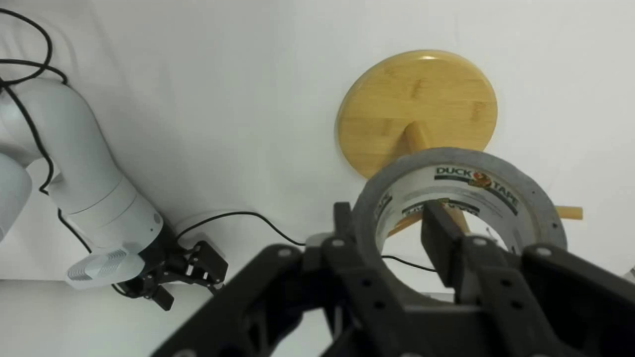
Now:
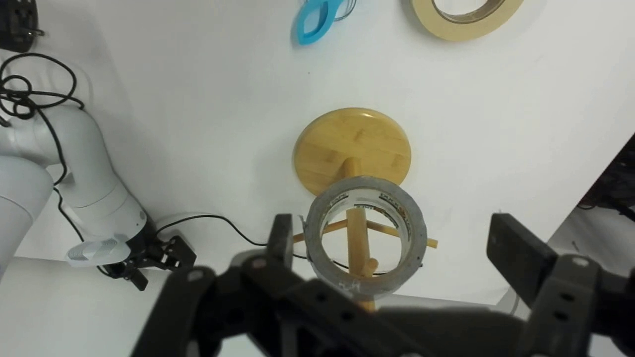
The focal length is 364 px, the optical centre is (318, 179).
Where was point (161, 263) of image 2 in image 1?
[187, 275]
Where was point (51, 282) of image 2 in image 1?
[63, 306]
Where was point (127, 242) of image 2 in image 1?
[140, 253]
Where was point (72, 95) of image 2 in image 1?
[49, 63]
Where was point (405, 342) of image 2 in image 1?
on the gripper
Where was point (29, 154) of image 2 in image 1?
[0, 145]
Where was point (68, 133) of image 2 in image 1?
[48, 115]
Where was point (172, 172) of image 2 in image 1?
[188, 161]
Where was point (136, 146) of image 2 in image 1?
[140, 130]
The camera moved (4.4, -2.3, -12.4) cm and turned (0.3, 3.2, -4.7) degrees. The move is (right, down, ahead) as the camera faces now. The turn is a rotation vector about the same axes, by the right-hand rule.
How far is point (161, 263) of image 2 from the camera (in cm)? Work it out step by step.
In image 1: (187, 275)
Lens distortion: small
With the camera's turn undone = (187, 275) rotated by (-0.3, -3.2, 4.7) degrees = (156, 267)
Parallax in x = 156 - 161 = -5 px, too small to triangulate
Depth by eye ≈ 59.1 cm
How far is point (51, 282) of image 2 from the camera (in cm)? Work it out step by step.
In image 1: (63, 306)
Lens distortion: small
With the camera's turn undone = (63, 306) rotated by (-0.3, -3.2, 4.7) degrees = (21, 291)
Parallax in x = 21 - 51 = -30 px
Pixels from centre = 21 - 318 = -297 px
Depth = (focal length * move right - pixels from centre * move ahead) / parallax = (364 * 4.4 - (-297) * (-12.4)) / (-30) = (1601.6 - 3682.8) / (-30) = -2081.2 / (-30) = 69.4 cm
